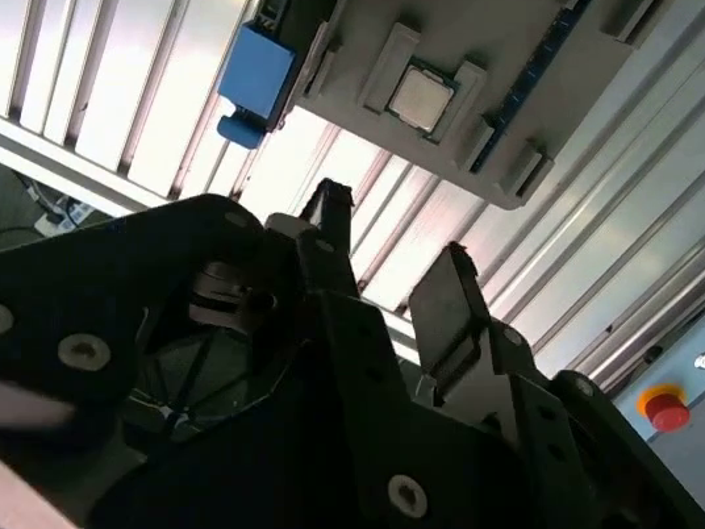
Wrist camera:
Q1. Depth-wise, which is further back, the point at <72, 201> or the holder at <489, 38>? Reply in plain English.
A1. Between the point at <72, 201> and the holder at <489, 38>, the greater distance from the camera belongs to the point at <72, 201>.

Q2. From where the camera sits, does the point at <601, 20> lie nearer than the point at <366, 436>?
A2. No.

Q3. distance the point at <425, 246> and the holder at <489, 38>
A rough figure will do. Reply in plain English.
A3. A string stretched from the point at <425, 246> to the holder at <489, 38> would measure 15cm.

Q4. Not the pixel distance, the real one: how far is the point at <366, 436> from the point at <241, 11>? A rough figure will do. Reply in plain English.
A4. Taking depth into account, the point at <366, 436> and the point at <241, 11> are 32cm apart.

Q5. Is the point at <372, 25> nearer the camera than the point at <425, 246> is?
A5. Yes.

